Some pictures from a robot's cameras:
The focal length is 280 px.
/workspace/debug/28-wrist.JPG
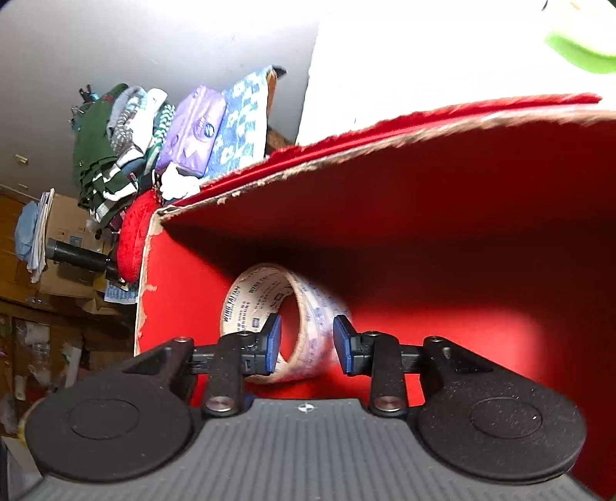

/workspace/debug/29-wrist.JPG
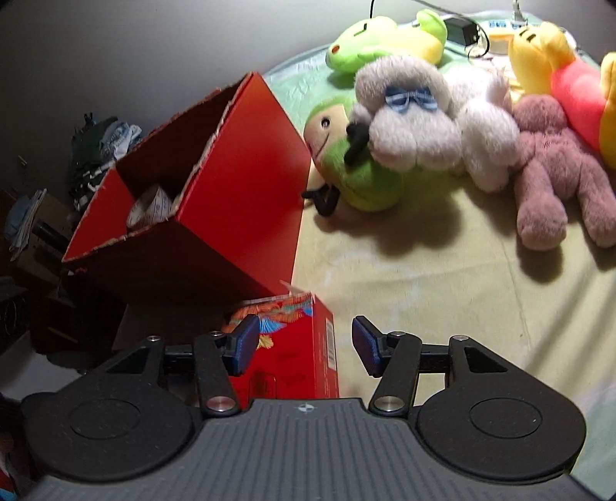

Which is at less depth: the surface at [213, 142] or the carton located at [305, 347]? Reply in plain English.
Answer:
Going with the carton located at [305, 347].
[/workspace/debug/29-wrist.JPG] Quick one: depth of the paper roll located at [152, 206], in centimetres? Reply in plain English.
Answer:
35.5 cm or so.
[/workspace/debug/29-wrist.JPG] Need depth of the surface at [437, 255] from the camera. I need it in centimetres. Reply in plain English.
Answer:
The camera is 20.4 cm from the surface at [437, 255].
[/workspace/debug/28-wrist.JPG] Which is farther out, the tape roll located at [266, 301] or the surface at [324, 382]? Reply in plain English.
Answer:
The tape roll located at [266, 301] is deeper.
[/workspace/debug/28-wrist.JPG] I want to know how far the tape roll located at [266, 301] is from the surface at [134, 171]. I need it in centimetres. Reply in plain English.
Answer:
Just about 45.3 cm.
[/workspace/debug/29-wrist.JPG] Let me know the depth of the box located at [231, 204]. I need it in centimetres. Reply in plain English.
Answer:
It's 19.8 cm away.
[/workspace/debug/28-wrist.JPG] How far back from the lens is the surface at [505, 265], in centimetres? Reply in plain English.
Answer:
It's about 15.0 cm away.
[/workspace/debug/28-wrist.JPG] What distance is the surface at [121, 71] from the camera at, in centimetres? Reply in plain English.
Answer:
Around 48.5 cm.
